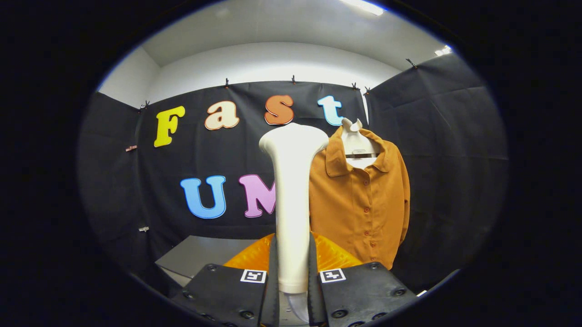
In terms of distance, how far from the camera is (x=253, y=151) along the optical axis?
90.5 cm

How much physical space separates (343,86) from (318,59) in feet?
1.419

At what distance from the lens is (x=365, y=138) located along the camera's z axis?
452mm

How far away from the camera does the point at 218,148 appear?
0.849m

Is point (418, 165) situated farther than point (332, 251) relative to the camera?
Yes

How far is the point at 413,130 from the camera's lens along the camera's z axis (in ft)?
2.325

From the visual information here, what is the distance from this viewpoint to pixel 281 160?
0.147m

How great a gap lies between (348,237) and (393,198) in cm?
21.5

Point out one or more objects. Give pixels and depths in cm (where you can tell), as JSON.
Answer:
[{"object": "shirt", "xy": [359, 204], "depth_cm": 40.5}, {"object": "small tag", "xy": [359, 151], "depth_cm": 43.8}, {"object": "garment steamer", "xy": [293, 182], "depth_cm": 13.7}, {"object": "hanger", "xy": [352, 131]}]

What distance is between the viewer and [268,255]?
91 mm

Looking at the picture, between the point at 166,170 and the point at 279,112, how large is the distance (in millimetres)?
924

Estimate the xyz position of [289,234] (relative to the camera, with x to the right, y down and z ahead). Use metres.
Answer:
(-0.004, 0.062, 0.114)

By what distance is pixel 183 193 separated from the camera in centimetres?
77.4

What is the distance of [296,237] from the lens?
0.112 metres

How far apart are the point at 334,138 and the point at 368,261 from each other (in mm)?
493

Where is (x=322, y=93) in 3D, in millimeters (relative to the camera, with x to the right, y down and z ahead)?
(234, -706, 1048)

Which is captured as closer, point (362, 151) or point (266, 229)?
point (362, 151)

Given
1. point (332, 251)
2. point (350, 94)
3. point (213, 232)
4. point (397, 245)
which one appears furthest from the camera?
point (350, 94)
